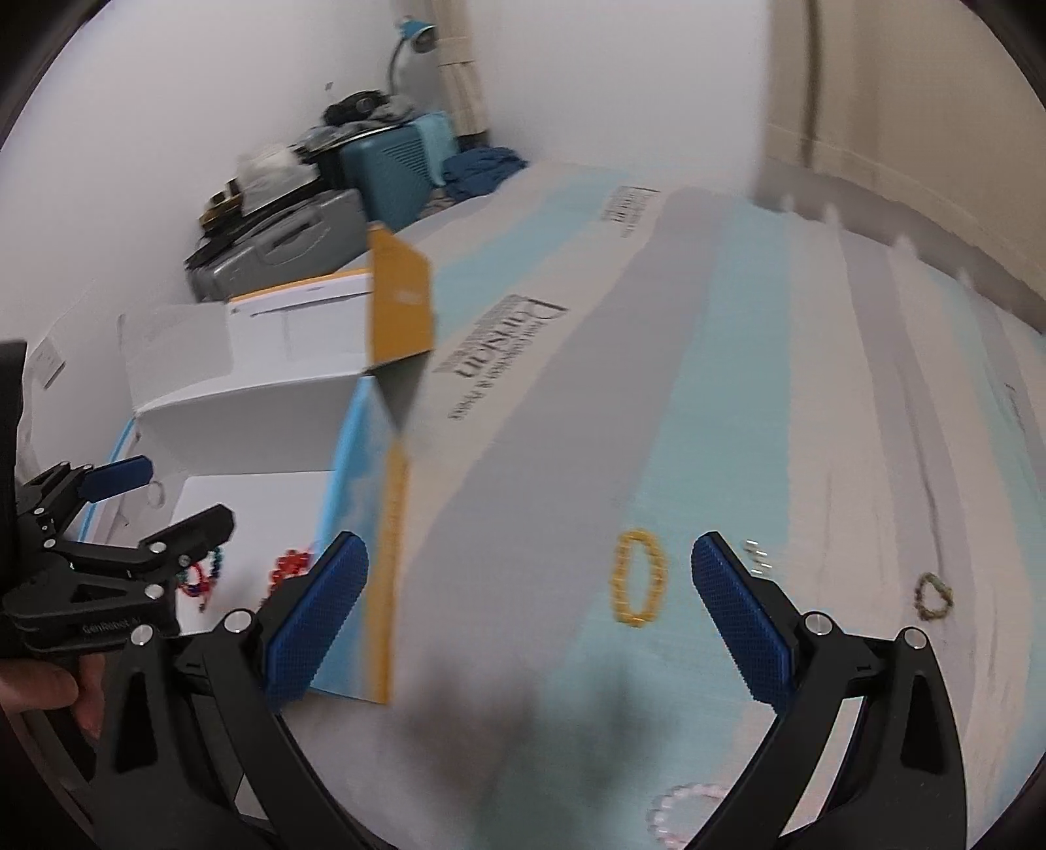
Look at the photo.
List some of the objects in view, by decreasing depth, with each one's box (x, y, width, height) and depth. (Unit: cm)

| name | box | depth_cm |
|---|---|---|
| dark blue cloth | [443, 147, 85, 54] | 97.2 |
| teal suitcase | [315, 125, 119, 106] | 83.0 |
| gray suitcase | [188, 190, 179, 111] | 76.0 |
| open cardboard box | [80, 228, 353, 474] | 30.7 |

